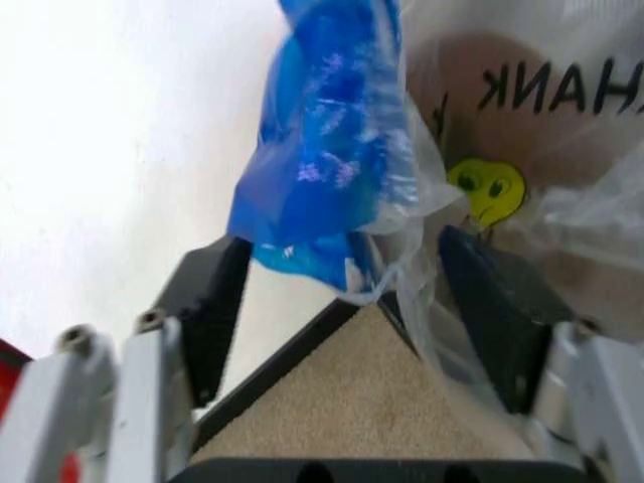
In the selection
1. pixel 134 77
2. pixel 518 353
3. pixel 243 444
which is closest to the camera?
pixel 518 353

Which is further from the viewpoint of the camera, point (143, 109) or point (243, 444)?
point (243, 444)

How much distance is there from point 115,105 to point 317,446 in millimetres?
485

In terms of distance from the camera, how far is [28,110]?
408 millimetres

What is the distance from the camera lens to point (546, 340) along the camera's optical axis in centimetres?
8.5

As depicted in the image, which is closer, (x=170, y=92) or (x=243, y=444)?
(x=170, y=92)

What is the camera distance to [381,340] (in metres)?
0.582

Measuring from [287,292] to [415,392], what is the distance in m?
0.250

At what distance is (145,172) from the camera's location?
0.467m

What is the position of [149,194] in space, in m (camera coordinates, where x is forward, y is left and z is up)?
(0.480, 0.253, 0.056)

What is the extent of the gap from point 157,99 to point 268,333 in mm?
354

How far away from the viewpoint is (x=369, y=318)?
0.621 metres

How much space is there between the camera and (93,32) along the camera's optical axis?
1.281 feet

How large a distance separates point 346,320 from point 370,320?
0.052 metres

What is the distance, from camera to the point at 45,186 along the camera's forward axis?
44.6cm

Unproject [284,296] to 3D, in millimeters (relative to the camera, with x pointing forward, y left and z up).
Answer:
(599, 67, -70)

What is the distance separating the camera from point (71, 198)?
0.459 meters

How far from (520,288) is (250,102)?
42.8 cm

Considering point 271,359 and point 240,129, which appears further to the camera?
point 271,359

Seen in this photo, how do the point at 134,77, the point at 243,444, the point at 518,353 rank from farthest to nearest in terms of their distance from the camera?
the point at 243,444 > the point at 134,77 > the point at 518,353

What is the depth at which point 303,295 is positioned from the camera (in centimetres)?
60.9

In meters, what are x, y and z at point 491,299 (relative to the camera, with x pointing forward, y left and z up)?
(0.100, -0.052, -0.012)

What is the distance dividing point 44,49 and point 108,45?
0.070 metres
